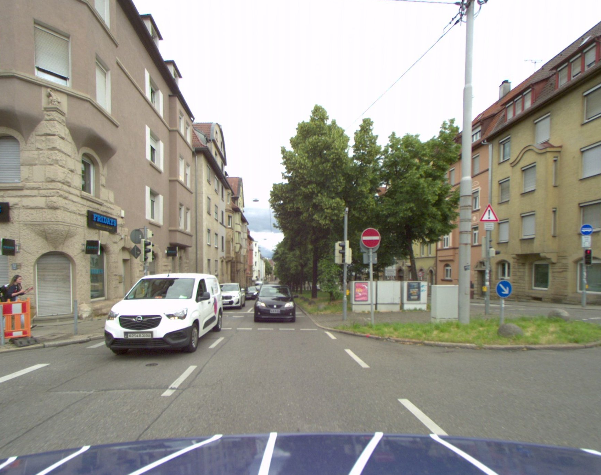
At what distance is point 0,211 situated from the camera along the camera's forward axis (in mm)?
9161

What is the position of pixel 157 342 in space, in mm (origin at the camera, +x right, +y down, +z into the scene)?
(-2774, 1997, 5573)

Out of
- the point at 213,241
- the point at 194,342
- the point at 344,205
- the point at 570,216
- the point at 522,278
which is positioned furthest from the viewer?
the point at 213,241

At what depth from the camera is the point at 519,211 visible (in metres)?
24.1

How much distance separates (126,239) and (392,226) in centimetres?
1389

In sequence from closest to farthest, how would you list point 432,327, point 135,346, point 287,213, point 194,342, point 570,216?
1. point 135,346
2. point 194,342
3. point 432,327
4. point 287,213
5. point 570,216

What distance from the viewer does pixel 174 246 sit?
20564mm

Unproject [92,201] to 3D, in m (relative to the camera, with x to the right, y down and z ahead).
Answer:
(-7.82, -1.34, 11.26)

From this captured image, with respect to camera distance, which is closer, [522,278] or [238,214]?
[522,278]

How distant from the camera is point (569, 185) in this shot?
21.3m

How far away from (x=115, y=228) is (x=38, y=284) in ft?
12.3

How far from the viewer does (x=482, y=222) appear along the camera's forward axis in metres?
13.3

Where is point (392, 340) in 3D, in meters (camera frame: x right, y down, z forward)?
(2.35, 2.70, 8.12)

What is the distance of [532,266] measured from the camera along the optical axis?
937 inches

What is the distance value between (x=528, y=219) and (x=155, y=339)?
85.0ft

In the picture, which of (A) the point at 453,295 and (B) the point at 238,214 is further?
(B) the point at 238,214

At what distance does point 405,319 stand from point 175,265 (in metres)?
15.4

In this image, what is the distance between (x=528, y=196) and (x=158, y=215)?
24520 mm

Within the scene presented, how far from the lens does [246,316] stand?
575 inches

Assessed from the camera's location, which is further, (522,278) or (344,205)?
(522,278)

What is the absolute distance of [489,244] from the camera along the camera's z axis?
28007 millimetres

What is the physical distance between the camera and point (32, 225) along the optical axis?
9.24 metres

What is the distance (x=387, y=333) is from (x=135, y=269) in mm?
12090
